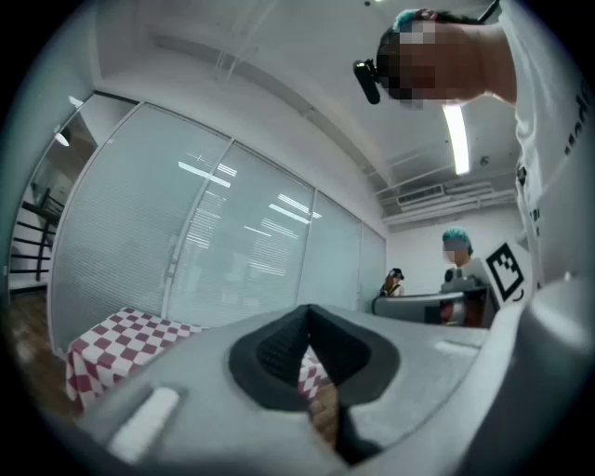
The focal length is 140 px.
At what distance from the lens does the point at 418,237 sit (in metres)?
2.658

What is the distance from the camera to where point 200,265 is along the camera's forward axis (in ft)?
3.114

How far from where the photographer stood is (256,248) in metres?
1.260

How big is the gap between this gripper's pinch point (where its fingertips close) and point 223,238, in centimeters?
120.4

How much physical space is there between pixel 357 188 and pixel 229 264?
2494 mm

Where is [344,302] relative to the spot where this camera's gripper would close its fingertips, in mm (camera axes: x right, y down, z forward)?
(578, 895, 1779)

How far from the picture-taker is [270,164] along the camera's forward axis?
4.877ft

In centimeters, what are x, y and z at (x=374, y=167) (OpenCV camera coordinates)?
(137.9, -136.9, 243.4)

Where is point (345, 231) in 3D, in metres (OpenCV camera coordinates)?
(0.641, -0.097, 2.124)

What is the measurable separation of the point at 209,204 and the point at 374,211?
2.923 m

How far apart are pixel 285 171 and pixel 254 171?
40.9 cm

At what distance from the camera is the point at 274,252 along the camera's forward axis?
1.370m

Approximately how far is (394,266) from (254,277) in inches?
118.18

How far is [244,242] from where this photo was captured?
3.952 ft

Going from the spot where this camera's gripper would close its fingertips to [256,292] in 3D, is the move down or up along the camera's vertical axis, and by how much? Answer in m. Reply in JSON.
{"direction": "down", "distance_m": 0.447}

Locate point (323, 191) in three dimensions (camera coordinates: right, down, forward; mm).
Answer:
(270, -640, 1917)

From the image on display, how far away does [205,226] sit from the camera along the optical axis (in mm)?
1019

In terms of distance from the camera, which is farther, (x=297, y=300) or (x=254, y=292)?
(x=297, y=300)

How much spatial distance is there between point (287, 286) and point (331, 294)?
685 mm

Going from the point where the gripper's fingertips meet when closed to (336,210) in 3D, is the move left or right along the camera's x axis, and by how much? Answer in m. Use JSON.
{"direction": "right", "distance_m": 0.477}

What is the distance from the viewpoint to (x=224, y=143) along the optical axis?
1171 mm

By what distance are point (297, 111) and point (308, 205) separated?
5.683 ft

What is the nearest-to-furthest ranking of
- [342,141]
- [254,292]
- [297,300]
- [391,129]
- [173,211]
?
1. [173,211]
2. [254,292]
3. [297,300]
4. [391,129]
5. [342,141]

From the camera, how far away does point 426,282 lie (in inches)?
87.35

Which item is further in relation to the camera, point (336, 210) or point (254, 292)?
point (336, 210)

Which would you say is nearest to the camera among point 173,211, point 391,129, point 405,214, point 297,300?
point 173,211

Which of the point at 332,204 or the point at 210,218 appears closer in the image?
the point at 210,218
